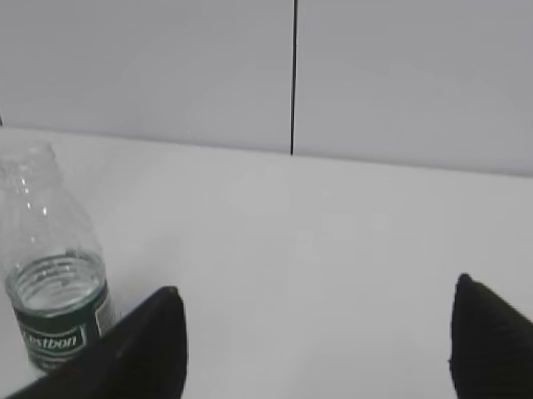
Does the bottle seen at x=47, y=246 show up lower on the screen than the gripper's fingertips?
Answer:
No.
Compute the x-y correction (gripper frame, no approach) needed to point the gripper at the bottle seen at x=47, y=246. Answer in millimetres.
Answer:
Left 153 millimetres, then down 68 millimetres.
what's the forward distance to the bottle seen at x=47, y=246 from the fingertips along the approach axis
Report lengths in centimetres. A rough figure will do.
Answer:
16 centimetres.
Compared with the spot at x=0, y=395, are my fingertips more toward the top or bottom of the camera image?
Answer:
Top.
